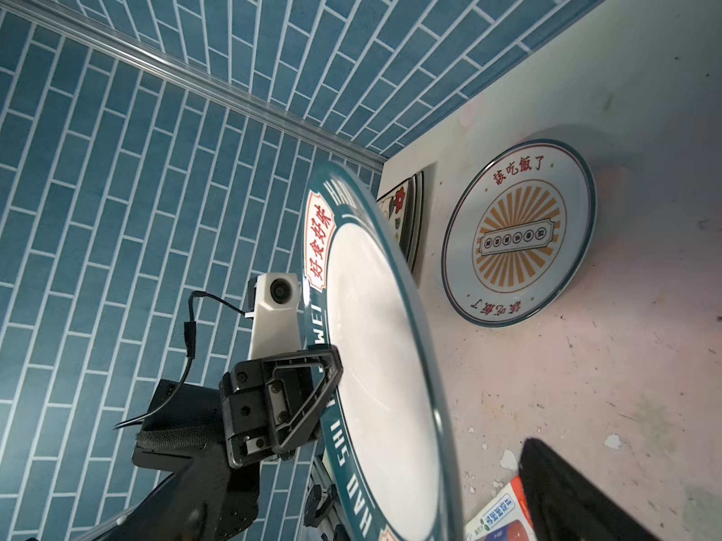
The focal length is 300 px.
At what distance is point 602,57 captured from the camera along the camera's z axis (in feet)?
1.028

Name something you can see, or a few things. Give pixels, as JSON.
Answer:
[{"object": "plate", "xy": [377, 352]}]

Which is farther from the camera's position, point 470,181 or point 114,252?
point 114,252

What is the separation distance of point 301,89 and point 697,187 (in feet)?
2.057

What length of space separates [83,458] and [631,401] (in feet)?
2.815

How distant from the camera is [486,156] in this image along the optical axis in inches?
17.20

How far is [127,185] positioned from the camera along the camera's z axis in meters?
0.626

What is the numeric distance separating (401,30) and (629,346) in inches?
18.32

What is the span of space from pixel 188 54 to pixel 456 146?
0.547m

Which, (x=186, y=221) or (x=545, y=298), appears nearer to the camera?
(x=545, y=298)

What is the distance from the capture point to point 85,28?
59.6 centimetres

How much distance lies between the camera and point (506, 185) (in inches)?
15.16

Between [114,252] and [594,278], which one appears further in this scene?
[114,252]

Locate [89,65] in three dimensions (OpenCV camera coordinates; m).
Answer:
(-0.517, -0.366, 0.612)

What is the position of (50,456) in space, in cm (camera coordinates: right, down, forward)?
(-57.7, 32.2, 56.7)

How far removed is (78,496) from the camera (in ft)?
1.900

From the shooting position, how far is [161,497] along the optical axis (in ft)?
0.238

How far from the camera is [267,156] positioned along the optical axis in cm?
73.2
